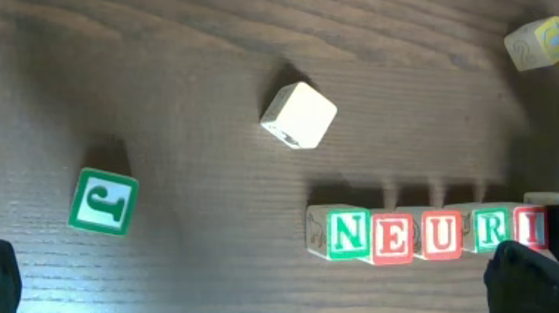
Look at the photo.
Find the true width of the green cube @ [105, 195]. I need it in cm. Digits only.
3
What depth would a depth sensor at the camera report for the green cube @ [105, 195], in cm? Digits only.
25
